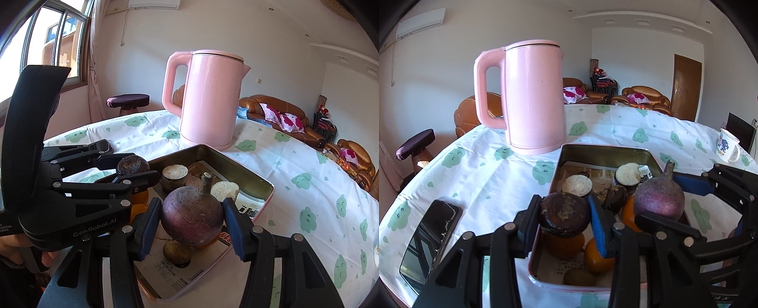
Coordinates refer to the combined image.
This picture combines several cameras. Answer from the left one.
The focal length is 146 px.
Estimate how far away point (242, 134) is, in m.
0.393
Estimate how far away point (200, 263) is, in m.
0.127
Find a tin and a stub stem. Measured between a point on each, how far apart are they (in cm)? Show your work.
Tin: at (249, 170), depth ≈ 20.7 cm
Stub stem: at (206, 183), depth ≈ 10.1 cm
Gap across the image ≈ 7.6 cm
Depth gap = 20.7 − 10.1 = 10.6 cm
Straight-line distance = √(gap across the image² + depth gap²) = √(7.6² + 10.6²) = 13.0 cm
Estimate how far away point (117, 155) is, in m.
0.152
